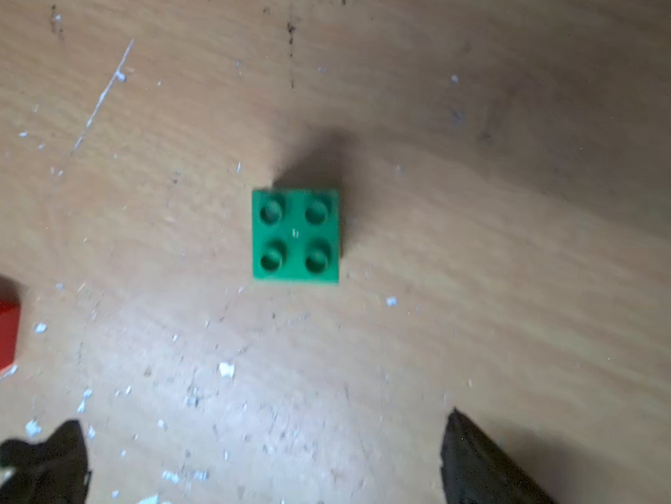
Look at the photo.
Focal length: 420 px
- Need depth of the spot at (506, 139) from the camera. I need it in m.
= 0.181
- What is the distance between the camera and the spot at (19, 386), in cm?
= 20.8
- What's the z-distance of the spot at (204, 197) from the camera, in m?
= 0.188
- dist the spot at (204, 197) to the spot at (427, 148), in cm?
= 9.9
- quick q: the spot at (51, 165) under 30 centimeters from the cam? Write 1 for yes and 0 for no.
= 1
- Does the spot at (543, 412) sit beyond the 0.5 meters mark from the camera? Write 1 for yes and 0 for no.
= 0
